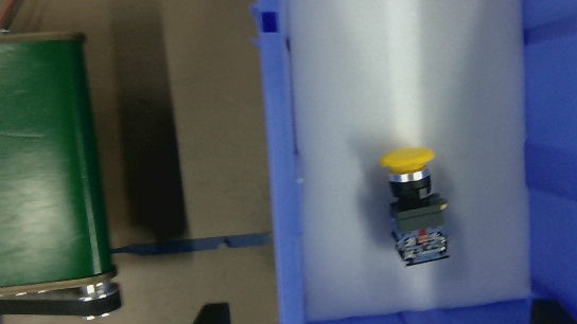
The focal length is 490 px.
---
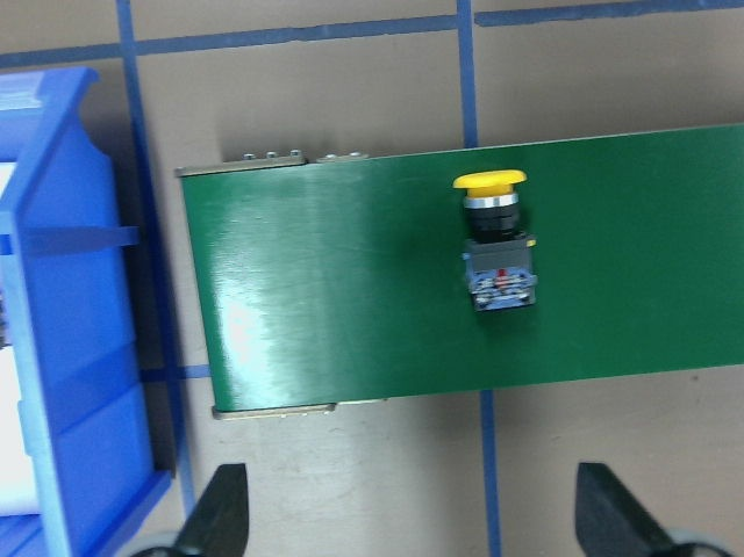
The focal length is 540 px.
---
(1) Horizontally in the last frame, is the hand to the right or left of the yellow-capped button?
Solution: left
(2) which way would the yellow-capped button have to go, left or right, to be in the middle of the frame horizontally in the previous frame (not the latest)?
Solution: left
